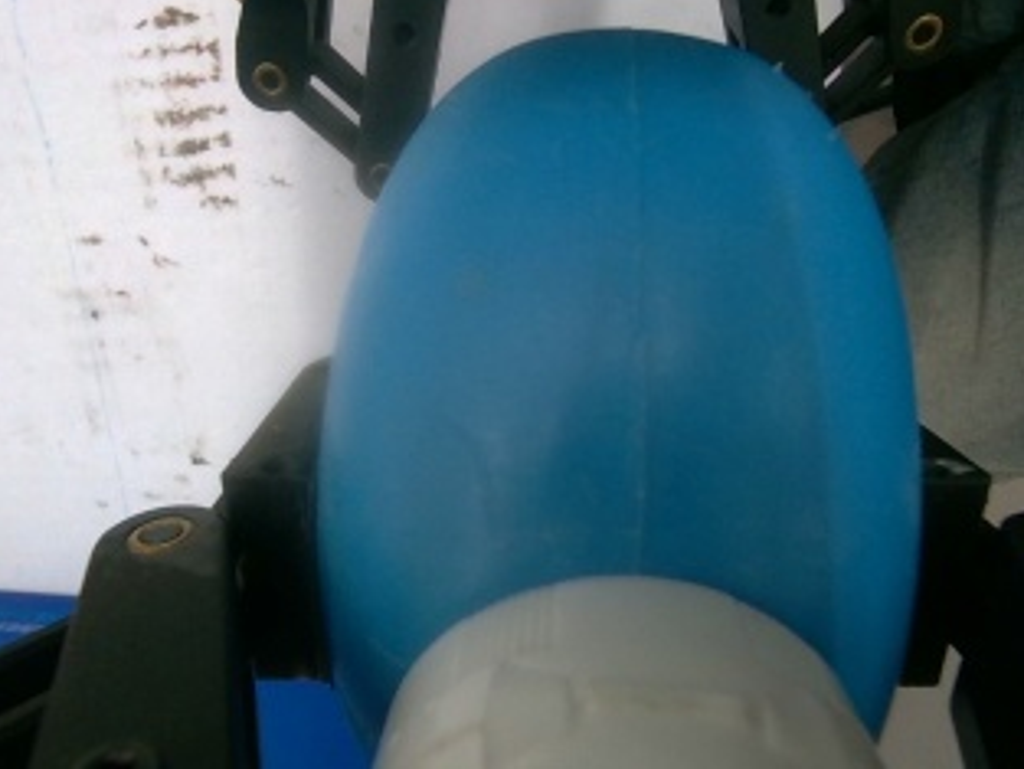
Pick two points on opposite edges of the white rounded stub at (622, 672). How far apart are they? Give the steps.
True size ≈ 3.3 cm
Edge pixels: (410, 672), (829, 672)
Apparent size = 829 − 410 = 419 px
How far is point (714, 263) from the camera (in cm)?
6.6
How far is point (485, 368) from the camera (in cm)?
6.6
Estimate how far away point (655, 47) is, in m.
0.076
